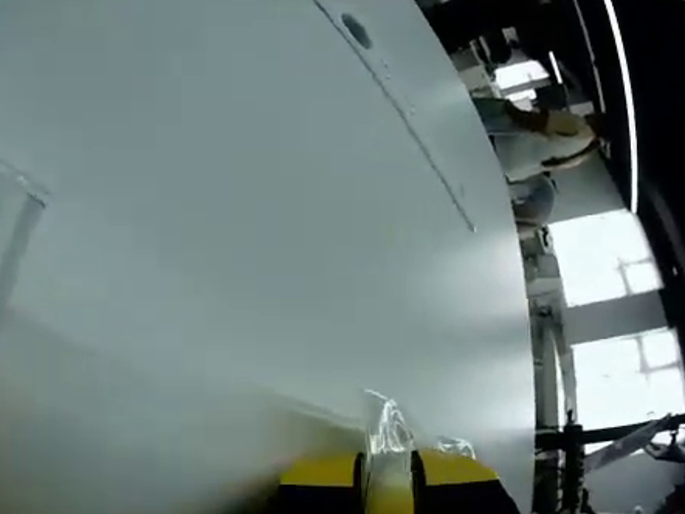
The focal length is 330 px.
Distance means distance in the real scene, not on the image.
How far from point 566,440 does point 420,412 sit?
29.66 inches

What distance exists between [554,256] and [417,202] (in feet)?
15.762

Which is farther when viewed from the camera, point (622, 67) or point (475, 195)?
point (622, 67)

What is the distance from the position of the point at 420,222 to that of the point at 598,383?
15.509 feet

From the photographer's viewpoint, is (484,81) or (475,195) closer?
(475,195)

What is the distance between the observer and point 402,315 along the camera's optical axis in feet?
0.583

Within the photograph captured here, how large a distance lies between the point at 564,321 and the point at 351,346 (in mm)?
4953

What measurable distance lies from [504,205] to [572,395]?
417.6 cm

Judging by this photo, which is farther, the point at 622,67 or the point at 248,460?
the point at 622,67

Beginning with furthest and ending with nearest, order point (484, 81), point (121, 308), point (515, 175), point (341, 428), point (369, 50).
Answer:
point (484, 81)
point (515, 175)
point (369, 50)
point (341, 428)
point (121, 308)

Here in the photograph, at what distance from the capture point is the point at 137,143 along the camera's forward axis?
79mm

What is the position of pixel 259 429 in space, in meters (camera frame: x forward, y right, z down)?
(0.089, -0.027, 0.052)

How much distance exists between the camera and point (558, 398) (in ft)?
5.128

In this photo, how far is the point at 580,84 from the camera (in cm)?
451.2

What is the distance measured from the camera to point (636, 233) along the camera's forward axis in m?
3.670

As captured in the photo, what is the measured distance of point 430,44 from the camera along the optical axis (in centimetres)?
52.5

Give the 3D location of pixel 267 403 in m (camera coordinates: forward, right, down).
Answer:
(0.094, -0.025, 0.045)

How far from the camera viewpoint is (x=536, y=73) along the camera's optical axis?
496.1 cm

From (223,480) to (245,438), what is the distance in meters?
0.015

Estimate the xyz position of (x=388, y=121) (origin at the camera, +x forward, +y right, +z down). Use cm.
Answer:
(23.4, 3.2, -10.4)

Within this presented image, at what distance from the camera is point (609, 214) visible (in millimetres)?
4084

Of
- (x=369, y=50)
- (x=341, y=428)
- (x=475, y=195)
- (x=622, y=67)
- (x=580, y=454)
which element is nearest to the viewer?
(x=341, y=428)

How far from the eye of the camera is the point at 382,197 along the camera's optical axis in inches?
7.63
